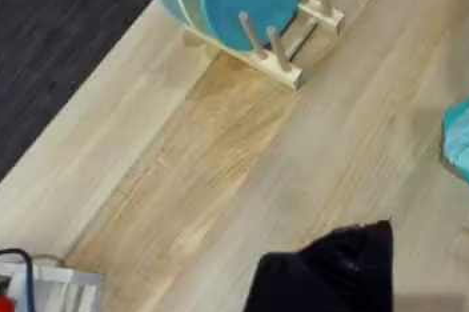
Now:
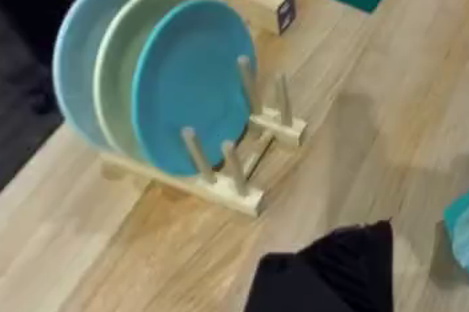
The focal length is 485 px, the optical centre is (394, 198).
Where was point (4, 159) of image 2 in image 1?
[113, 13]
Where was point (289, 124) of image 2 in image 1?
[330, 14]
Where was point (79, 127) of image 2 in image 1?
[164, 4]
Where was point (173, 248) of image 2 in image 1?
[232, 106]
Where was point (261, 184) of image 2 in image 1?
[302, 63]
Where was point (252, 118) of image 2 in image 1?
[300, 5]
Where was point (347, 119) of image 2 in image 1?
[380, 13]
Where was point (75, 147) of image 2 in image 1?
[163, 18]
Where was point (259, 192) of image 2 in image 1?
[298, 70]
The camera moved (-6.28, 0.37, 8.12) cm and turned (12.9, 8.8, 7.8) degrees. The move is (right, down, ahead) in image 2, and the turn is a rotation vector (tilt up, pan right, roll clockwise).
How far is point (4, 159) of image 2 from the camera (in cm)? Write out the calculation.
Same point in image 1: (113, 13)
Lens distortion: small
Without the rotation = (113, 13) rotated by (-12.9, -8.8, -7.8) degrees = (4, 163)
Shift in y = 163 − 159 = 4 px, too small to triangulate
Depth by eye ≈ 130.8 cm
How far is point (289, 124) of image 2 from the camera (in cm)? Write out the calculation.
Same point in image 1: (330, 14)
Lens distortion: small
Without the rotation = (330, 14) rotated by (-12.9, -8.8, -7.8) degrees = (241, 142)
Shift in x = 241 − 289 = -48 px
Pixels from centre = 241 − 394 = -153 px
Depth = (focal length × move right − pixels from centre × move ahead) ÷ shift = (485 × (-6.28) − (-153) × 8.12) ÷ (-48) = (-3045.8 − (-1242.36)) ÷ (-48) = -1803.44 ÷ (-48) = 37.6 cm
